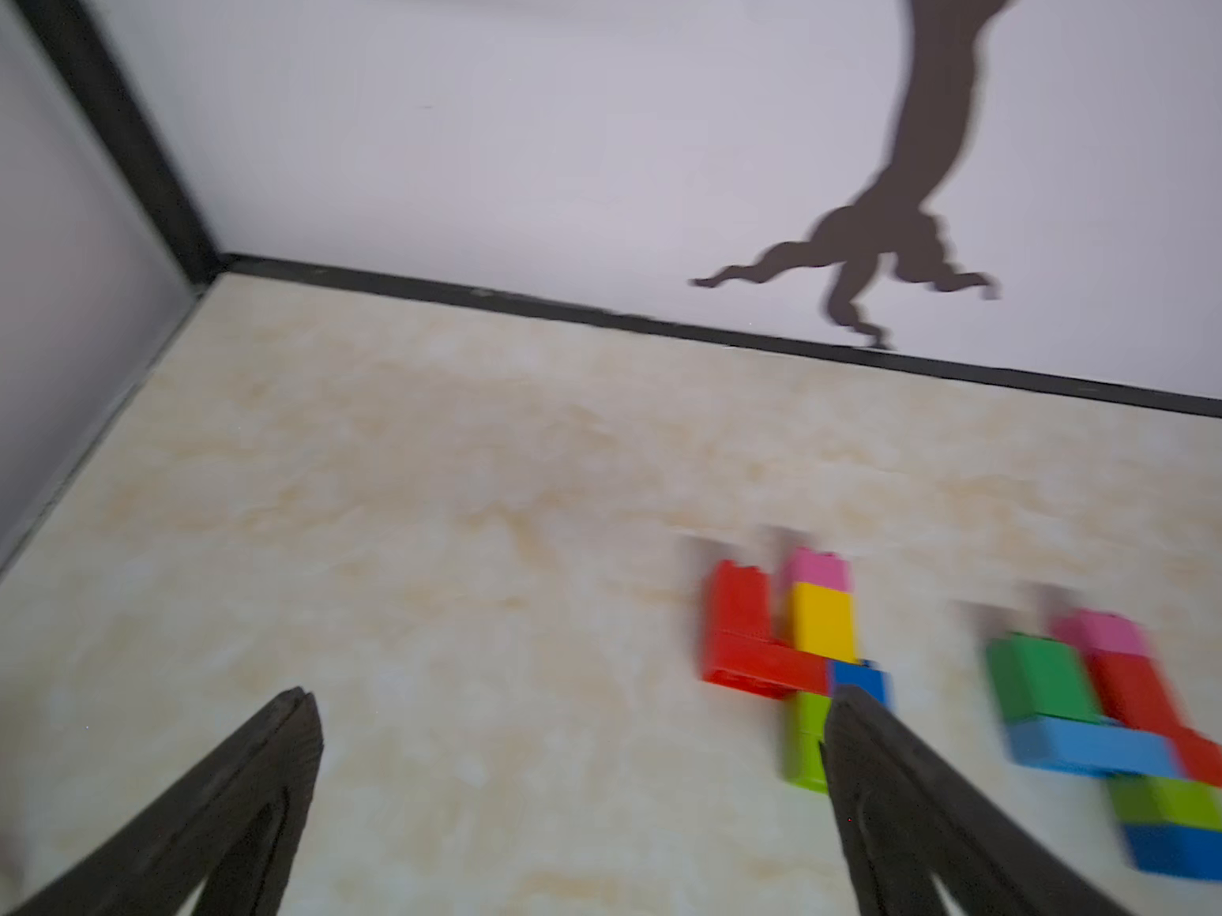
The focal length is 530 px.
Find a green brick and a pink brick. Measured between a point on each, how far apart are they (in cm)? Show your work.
Green brick: at (1038, 673), depth ≈ 30.2 cm
Pink brick: at (811, 568), depth ≈ 32.2 cm
Difference across the image ≈ 13.0 cm
Depth difference = 32.2 - 30.2 = 2.0 cm
Straight-line distance = √(difference across the image² + depth difference²) = √(13.0² + 2.0²) = 13.2 cm
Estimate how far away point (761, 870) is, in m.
0.267
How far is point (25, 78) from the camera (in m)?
0.354
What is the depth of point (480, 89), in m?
0.375
